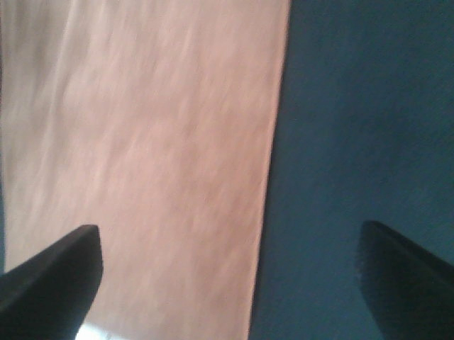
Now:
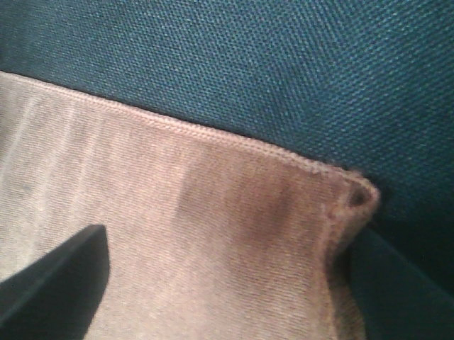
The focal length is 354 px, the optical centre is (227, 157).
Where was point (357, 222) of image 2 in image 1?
out of view
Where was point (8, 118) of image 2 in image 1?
out of view
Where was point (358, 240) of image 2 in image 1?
out of view
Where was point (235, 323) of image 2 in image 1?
out of view
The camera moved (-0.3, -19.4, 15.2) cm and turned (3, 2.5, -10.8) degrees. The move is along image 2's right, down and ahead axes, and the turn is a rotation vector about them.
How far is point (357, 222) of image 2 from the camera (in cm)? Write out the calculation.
Same point in image 1: out of view, so can't triangulate
Depth by eye ~ 11.0 cm
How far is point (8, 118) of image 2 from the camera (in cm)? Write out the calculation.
Same point in image 1: out of view, so can't triangulate
Depth by eye ~ 16.9 cm
